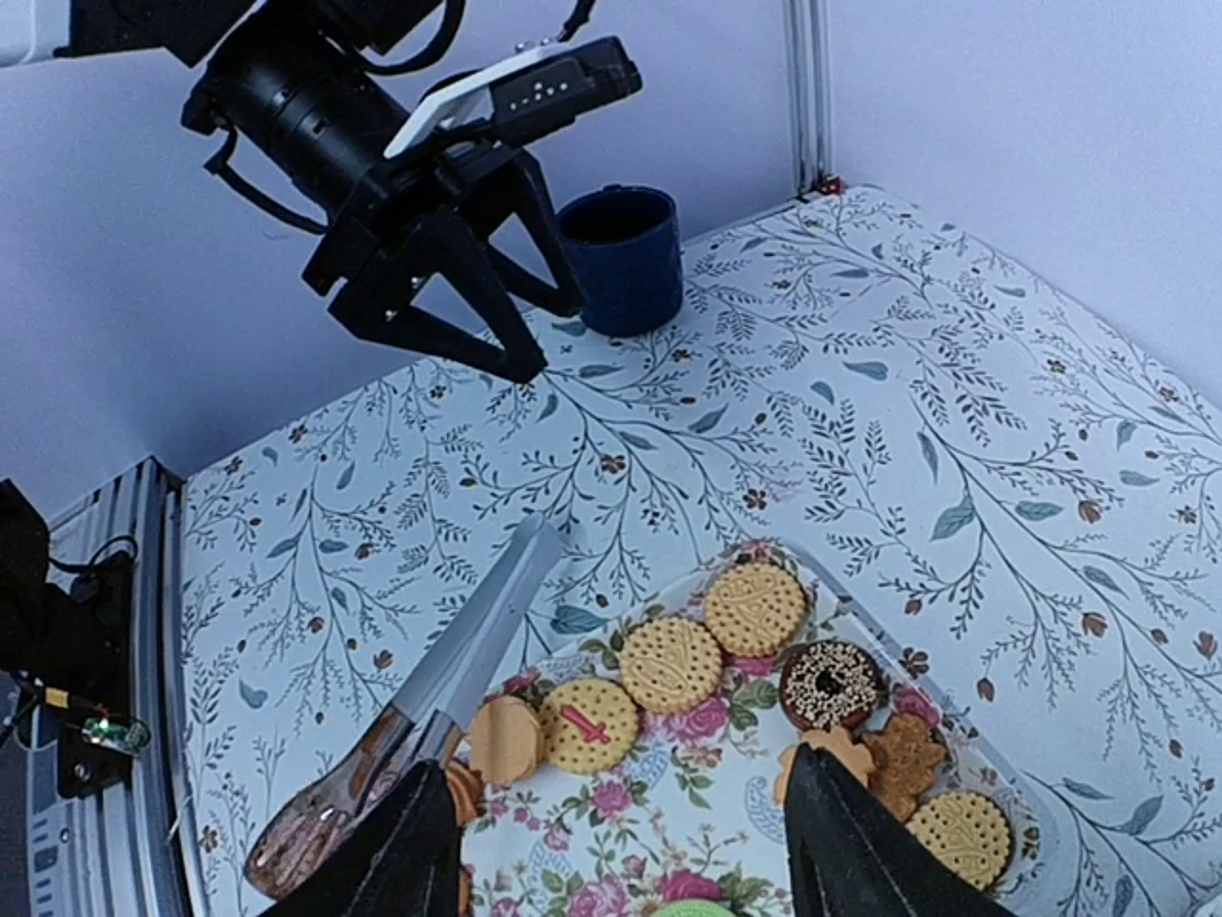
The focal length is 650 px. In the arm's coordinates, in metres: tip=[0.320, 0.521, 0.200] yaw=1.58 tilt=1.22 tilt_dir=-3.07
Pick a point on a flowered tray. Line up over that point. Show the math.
Flowered tray: pixel (680, 822)
Where the gripper would land: (699, 894)
Gap right in the image ≈ -0.007 m
Gap up in the image ≈ 0.033 m
Image right, in the arm's axes = (cos(yaw), sin(yaw)) = (cos(1.58), sin(1.58)) = (-0.009, 1.000)
Image up, in the arm's axes = (-sin(yaw), cos(yaw)) = (-1.000, -0.009)
Move = gap right × image right + gap up × image up = -0.007 × (-0.009, 1.000) + 0.033 × (-1.000, -0.009) = (-0.033, -0.007) m
Target = tip + move = (0.320, 0.521) + (-0.033, -0.007) = (0.287, 0.514) m
Distance to move = √((-0.033)² + (-0.007)²) = 0.034 m
Lined up already (within 0.02 m)? 0.034 ≥ 0.02, so no
